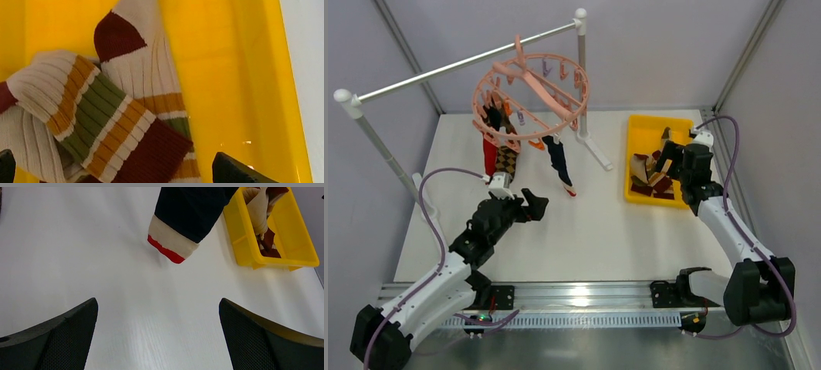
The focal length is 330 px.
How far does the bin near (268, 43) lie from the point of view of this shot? It's 24.2 centimetres away.
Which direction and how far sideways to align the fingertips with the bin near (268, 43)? For the bin near (268, 43): 11.3 centimetres right.
